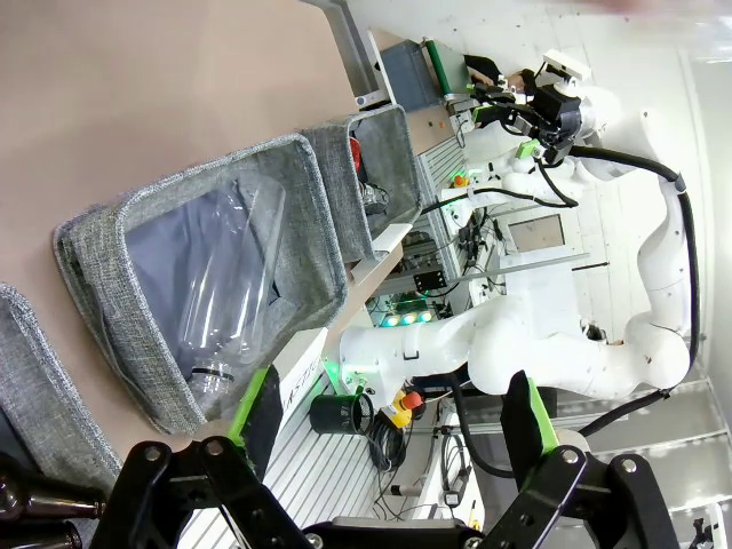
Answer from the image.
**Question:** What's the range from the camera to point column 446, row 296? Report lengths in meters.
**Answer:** 2.314 m

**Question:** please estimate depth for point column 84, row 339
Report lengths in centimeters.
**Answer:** 30.1 cm

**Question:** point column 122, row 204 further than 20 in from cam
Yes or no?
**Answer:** no

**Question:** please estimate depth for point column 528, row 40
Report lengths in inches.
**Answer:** 105.9 in

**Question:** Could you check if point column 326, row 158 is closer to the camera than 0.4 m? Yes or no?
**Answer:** no

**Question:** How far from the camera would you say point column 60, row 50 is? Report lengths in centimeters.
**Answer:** 28.3 cm

